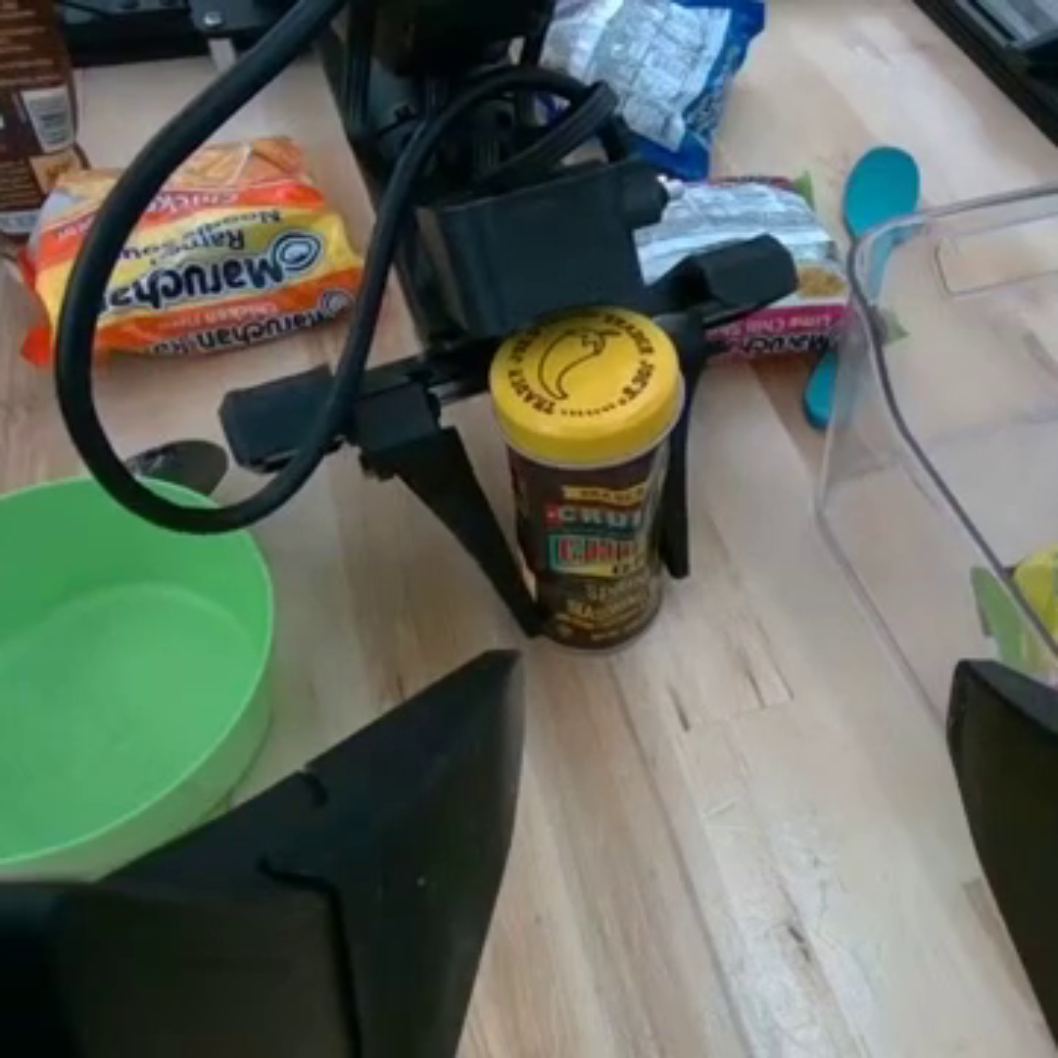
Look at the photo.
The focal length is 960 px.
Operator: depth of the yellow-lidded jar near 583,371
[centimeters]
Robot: 24.3 cm
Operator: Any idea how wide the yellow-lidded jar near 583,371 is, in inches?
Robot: 1.6 in
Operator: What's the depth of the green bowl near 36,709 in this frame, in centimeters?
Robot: 29.5 cm
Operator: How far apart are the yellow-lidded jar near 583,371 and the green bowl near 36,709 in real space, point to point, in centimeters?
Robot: 20.5 cm
